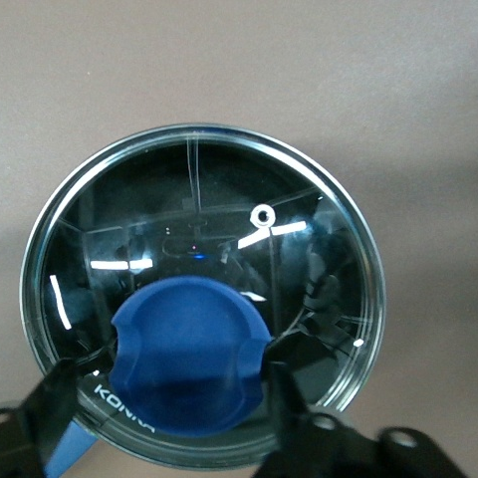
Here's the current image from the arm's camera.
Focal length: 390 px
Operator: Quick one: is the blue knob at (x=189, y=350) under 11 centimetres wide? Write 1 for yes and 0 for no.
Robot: 1
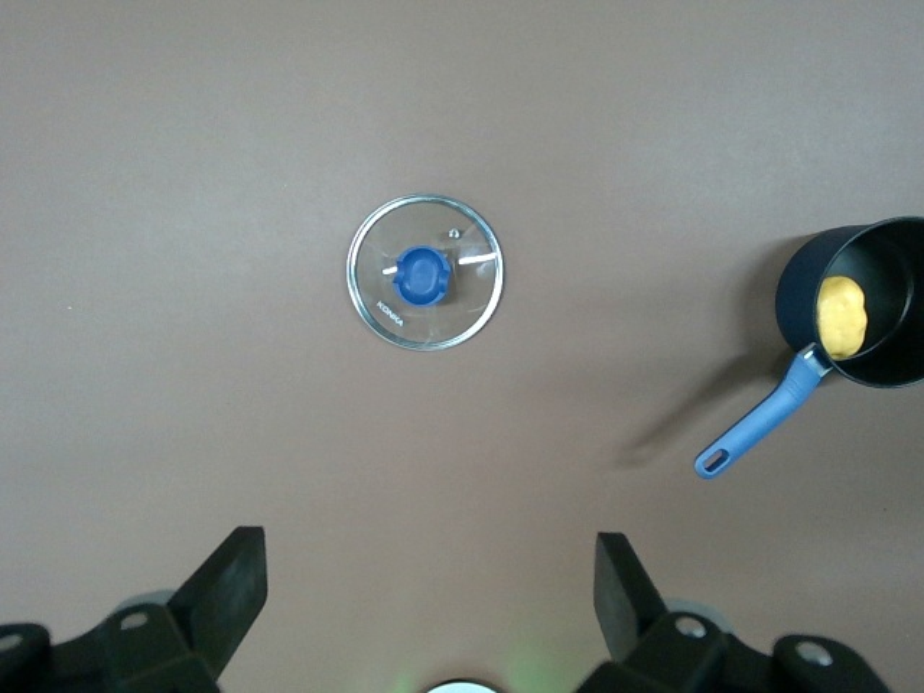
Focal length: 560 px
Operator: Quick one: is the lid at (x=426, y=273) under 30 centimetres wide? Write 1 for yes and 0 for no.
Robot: 1
